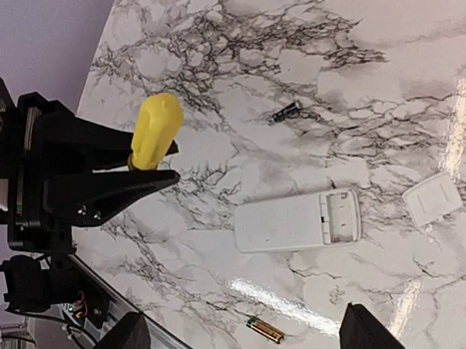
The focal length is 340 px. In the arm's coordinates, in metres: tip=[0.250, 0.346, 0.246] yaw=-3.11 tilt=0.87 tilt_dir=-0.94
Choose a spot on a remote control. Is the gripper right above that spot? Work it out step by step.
Remote control: pixel (295, 221)
Going straight down, the gripper lands at: (383, 255)
Offset right in the picture ≈ -0.081 m
Offset up in the picture ≈ 0.036 m
Picture right, in the arm's axes = (cos(yaw), sin(yaw)) = (cos(-3.11), sin(-3.11)) = (-1.000, -0.032)
Picture up, in the arm's axes = (-sin(yaw), cos(yaw)) = (0.032, -1.000)
Move = offset right · picture right + offset up · picture up = -0.081 · (-1.000, -0.032) + 0.036 · (0.032, -1.000) = (0.082, -0.033) m
Goal = tip + move = (0.250, 0.346) + (0.082, -0.033) = (0.332, 0.313) m
Distance to move = √(0.082² + (-0.033)²) = 0.088 m
Lined up (within 0.02 m)? 0.088 ≥ 0.02, so no
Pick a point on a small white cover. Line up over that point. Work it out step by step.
Small white cover: pixel (433, 198)
Going straight down, the gripper lands at: (383, 255)
Offset right in the picture ≈ 0.050 m
Offset up in the picture ≈ 0.048 m
Picture right, in the arm's axes = (cos(yaw), sin(yaw)) = (cos(-3.11), sin(-3.11)) = (-1.000, -0.032)
Picture up, in the arm's axes = (-sin(yaw), cos(yaw)) = (0.032, -1.000)
Move = offset right · picture right + offset up · picture up = 0.050 · (-1.000, -0.032) + 0.048 · (0.032, -1.000) = (-0.048, -0.050) m
Goal = tip + move = (0.250, 0.346) + (-0.048, -0.050) = (0.202, 0.296) m
Distance to move = √((-0.048)² + (-0.050)²) = 0.069 m
Already lined up (within 0.02 m)? 0.069 ≥ 0.02, so no
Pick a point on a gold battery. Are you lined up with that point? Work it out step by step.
Gold battery: pixel (265, 329)
Going straight down, the gripper lands at: (383, 255)
Offset right in the picture ≈ -0.122 m
Offset up in the picture ≈ -0.080 m
Picture right, in the arm's axes = (cos(yaw), sin(yaw)) = (cos(-3.11), sin(-3.11)) = (-1.000, -0.032)
Picture up, in the arm's axes = (-sin(yaw), cos(yaw)) = (0.032, -1.000)
Move = offset right · picture right + offset up · picture up = -0.122 · (-1.000, -0.032) + (-0.080) · (0.032, -1.000) = (0.119, 0.084) m
Goal = tip + move = (0.250, 0.346) + (0.119, 0.084) = (0.369, 0.430) m
Distance to move = √(0.119² + 0.084²) = 0.146 m
Lined up (within 0.02 m)? 0.146 ≥ 0.02, so no
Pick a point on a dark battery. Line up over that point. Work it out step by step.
Dark battery: pixel (285, 111)
Going straight down, the gripper lands at: (383, 255)
Offset right in the picture ≈ -0.091 m
Offset up in the picture ≈ 0.152 m
Picture right, in the arm's axes = (cos(yaw), sin(yaw)) = (cos(-3.11), sin(-3.11)) = (-1.000, -0.032)
Picture up, in the arm's axes = (-sin(yaw), cos(yaw)) = (0.032, -1.000)
Move = offset right · picture right + offset up · picture up = -0.091 · (-1.000, -0.032) + 0.152 · (0.032, -1.000) = (0.096, -0.149) m
Goal = tip + move = (0.250, 0.346) + (0.096, -0.149) = (0.346, 0.197) m
Distance to move = √(0.096² + (-0.149)²) = 0.177 m
Already lined up (within 0.02 m)? 0.177 ≥ 0.02, so no
